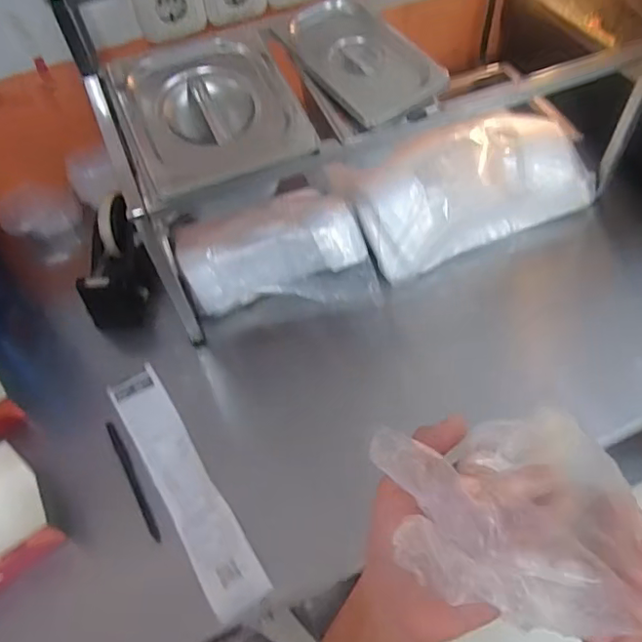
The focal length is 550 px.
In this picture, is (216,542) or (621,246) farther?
(621,246)

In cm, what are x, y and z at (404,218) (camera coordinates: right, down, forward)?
(10.5, -12.9, 69.7)

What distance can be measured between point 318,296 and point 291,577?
0.360 meters

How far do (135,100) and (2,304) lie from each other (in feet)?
1.261

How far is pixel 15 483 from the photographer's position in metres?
0.593

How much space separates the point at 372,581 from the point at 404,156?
542 millimetres

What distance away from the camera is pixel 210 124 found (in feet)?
1.756

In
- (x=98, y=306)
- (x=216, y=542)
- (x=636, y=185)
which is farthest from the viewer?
(x=636, y=185)

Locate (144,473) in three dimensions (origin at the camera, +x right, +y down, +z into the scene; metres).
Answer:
(-0.189, 0.164, 0.596)

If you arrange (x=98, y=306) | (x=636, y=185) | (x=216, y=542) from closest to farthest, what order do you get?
(x=216, y=542) < (x=98, y=306) < (x=636, y=185)

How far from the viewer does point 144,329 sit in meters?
0.716

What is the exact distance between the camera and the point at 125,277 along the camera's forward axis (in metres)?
0.677

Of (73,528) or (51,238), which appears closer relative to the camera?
(73,528)

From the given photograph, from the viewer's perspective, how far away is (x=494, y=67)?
0.856m

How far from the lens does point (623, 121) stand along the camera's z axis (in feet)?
2.250

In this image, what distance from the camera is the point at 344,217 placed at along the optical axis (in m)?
0.693

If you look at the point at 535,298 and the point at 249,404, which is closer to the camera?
the point at 249,404

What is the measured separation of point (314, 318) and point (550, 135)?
391 millimetres

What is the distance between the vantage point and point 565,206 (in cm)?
72.6

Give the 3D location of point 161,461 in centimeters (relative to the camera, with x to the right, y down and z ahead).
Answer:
(-17.3, 15.2, 60.3)

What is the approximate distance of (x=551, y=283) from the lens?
2.617ft

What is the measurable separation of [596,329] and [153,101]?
2.164ft

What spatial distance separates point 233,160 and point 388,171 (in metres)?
0.251
